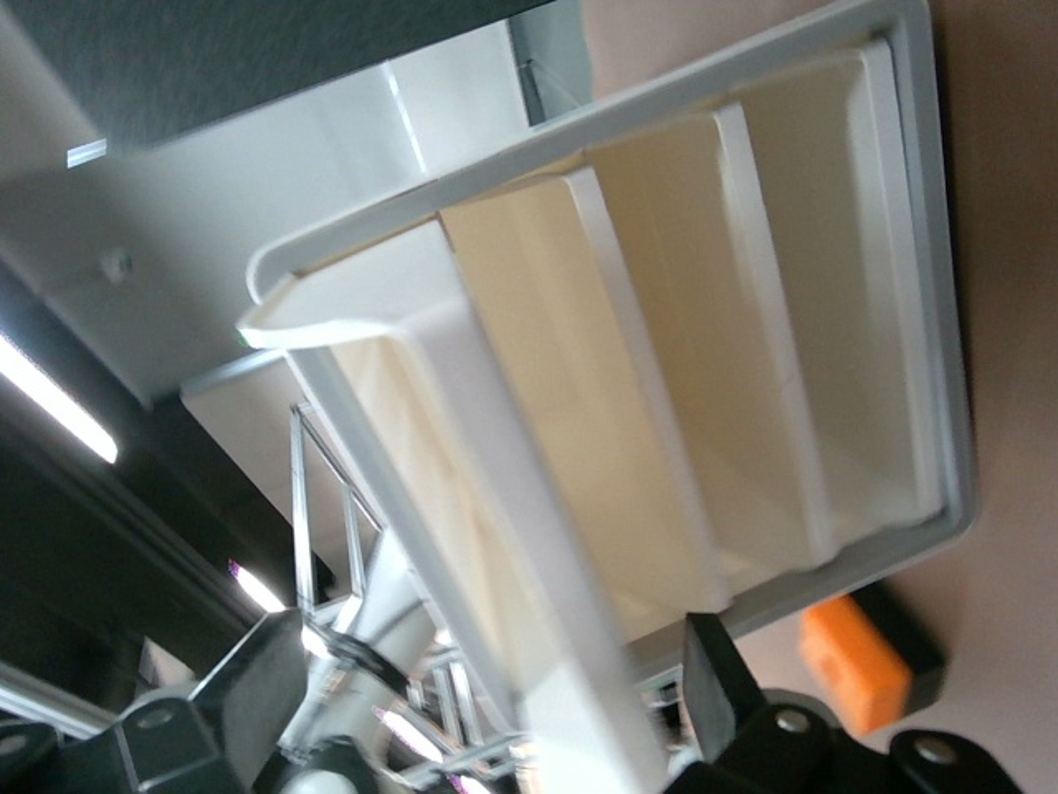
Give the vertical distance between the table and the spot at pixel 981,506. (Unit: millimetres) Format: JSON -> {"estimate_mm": 0}
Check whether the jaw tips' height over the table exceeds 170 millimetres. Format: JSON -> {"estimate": true}
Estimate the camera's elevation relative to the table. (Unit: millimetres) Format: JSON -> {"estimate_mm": 227}
